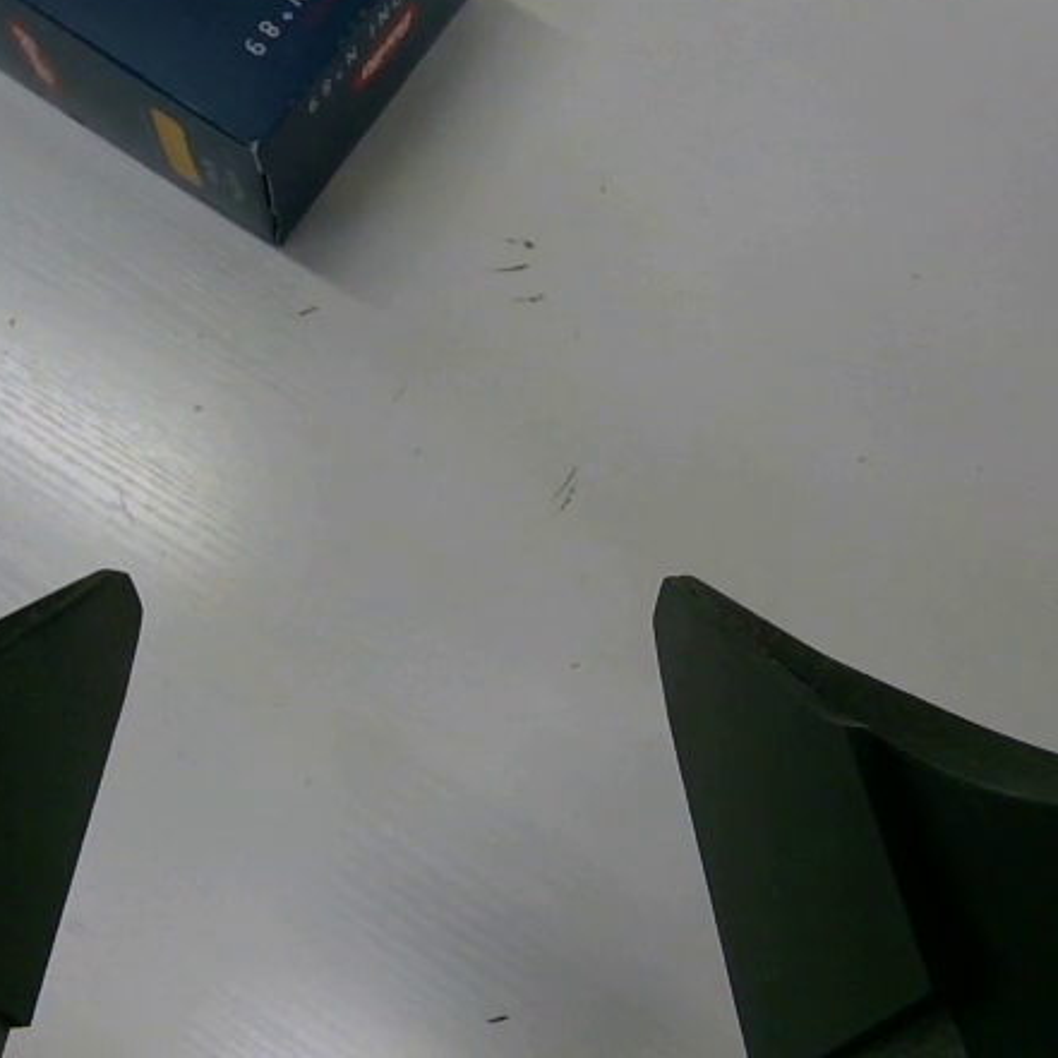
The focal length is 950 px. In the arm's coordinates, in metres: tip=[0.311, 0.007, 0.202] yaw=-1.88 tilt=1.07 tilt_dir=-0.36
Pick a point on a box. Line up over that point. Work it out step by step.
Box: at (229, 39)
Spot straight below the gripper: (367, 634)
Offset right in the image: about -0.048 m
Offset up in the image: about 0.178 m
Image right, in the arm's axes = (cos(yaw), sin(yaw)) = (cos(-1.88), sin(-1.88)) = (-0.304, -0.953)
Image up, in the arm's axes = (-sin(yaw), cos(yaw)) = (0.953, -0.304)
Move = offset right * image right + offset up * image up = -0.048 * (-0.304, -0.953) + 0.178 * (0.953, -0.304) = (0.184, -0.008) m
Goal = tip + move = (0.311, 0.007) + (0.184, -0.008) = (0.495, -0.001) m
Distance to move = sqrt(0.184^2 + (-0.008)^2) = 0.184 m
Lined up already (within 0.02 m)? 0.184 >= 0.02, so no
